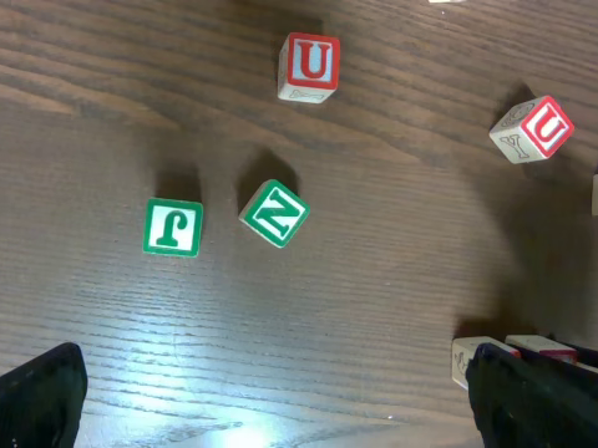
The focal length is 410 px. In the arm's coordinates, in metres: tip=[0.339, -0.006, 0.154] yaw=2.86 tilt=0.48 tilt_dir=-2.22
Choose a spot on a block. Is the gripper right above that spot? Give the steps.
Block: at (528, 135)
Spot straight below the gripper: (224, 275)
Offset right in the image ≈ 0.188 m
Offset up in the image ≈ 0.090 m
Image right, in the arm's axes = (cos(yaw), sin(yaw)) = (cos(2.86), sin(2.86)) = (-0.961, 0.278)
Image up, in the arm's axes = (-sin(yaw), cos(yaw)) = (-0.278, -0.961)
Move = offset right · image right + offset up · image up = 0.188 · (-0.961, 0.278) + 0.090 · (-0.278, -0.961) = (-0.206, -0.034) m
Target = tip + move = (0.339, -0.006) + (-0.206, -0.034) = (0.133, -0.040) m
Distance to move = √((-0.206)² + (-0.034)²) = 0.209 m
Lined up (within 0.02 m)? 0.209 ≥ 0.02, so no
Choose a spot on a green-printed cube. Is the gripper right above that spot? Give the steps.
Green-printed cube: at (274, 213)
Spot straight below the gripper: (224, 275)
Offset right in the image ≈ 0.026 m
Offset up in the image ≈ 0.039 m
Image right, in the arm's axes = (cos(yaw), sin(yaw)) = (cos(2.86), sin(2.86)) = (-0.961, 0.278)
Image up, in the arm's axes = (-sin(yaw), cos(yaw)) = (-0.278, -0.961)
Move = offset right · image right + offset up · image up = 0.026 · (-0.961, 0.278) + 0.039 · (-0.278, -0.961) = (-0.036, -0.030) m
Target = tip + move = (0.339, -0.006) + (-0.036, -0.030) = (0.303, -0.036) m
Distance to move = √((-0.036)² + (-0.030)²) = 0.047 m
Lined up (within 0.02 m)? 0.047 ≥ 0.02, so no
